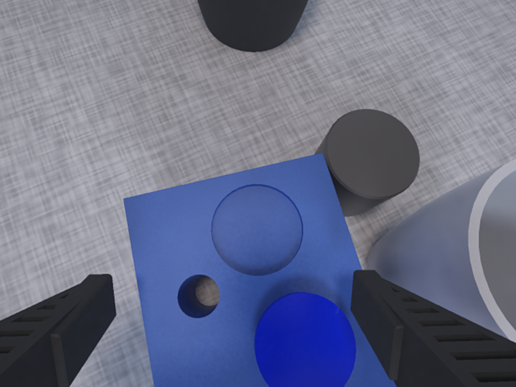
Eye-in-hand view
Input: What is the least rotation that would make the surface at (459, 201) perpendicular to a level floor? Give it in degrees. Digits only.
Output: 2
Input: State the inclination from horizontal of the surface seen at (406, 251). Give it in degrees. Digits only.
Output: 84
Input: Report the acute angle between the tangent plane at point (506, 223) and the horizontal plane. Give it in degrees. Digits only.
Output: 83
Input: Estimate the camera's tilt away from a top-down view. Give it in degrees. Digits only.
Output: 16
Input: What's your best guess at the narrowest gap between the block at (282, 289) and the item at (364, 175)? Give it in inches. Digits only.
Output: 0.2
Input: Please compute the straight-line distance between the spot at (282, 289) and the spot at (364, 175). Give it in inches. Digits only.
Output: 3.1
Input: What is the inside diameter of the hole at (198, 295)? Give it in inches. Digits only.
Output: 0.8
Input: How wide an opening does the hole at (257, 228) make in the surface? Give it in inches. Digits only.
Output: 1.8
